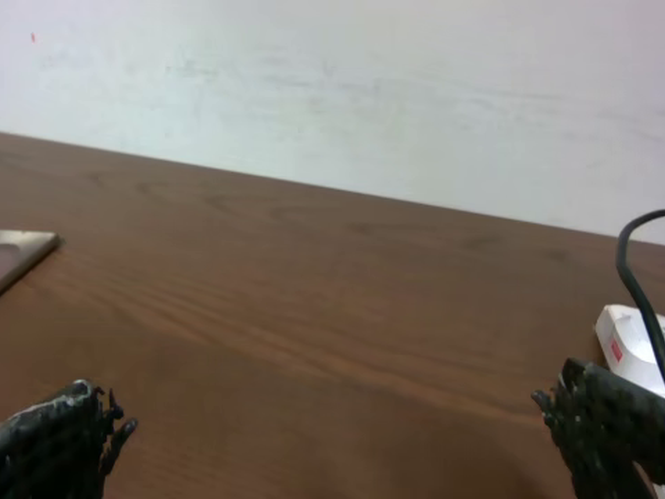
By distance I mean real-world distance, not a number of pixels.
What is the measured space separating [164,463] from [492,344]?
25.3 centimetres

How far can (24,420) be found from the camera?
0.074 metres

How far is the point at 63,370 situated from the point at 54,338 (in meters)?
0.039

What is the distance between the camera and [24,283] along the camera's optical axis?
39.4 cm

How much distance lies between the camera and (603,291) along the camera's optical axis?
43.5 cm

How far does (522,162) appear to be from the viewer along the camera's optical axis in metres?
0.547

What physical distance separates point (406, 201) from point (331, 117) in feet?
0.476

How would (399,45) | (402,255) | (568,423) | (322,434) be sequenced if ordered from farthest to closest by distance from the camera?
(399,45), (402,255), (322,434), (568,423)

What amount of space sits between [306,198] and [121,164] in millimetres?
294

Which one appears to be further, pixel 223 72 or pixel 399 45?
pixel 223 72

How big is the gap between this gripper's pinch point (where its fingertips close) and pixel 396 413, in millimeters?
221

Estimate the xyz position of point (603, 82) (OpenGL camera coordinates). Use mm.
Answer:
(288, 178, -485)

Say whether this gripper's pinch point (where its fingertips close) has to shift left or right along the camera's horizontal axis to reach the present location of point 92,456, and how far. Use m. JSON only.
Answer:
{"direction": "left", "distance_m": 0.046}

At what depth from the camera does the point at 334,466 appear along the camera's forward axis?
263 mm

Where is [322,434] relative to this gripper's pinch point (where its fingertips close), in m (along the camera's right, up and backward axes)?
(-0.003, -0.081, -0.186)

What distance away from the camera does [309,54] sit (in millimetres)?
539

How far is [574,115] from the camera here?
20.00 inches

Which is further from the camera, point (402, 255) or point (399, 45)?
point (399, 45)

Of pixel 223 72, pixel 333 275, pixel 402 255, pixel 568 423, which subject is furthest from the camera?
pixel 223 72

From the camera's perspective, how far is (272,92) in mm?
575

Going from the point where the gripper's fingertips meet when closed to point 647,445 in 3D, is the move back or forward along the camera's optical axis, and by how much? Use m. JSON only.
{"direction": "back", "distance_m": 0.024}

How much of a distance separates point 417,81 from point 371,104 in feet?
0.196

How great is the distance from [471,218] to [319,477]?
39.0 cm

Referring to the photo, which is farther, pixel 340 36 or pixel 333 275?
pixel 340 36

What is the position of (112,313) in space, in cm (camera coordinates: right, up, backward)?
(-18.3, -5.4, -36.7)

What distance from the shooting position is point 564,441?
0.285 ft

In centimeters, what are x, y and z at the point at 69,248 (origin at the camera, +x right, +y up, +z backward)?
(-27.0, 0.1, -44.9)
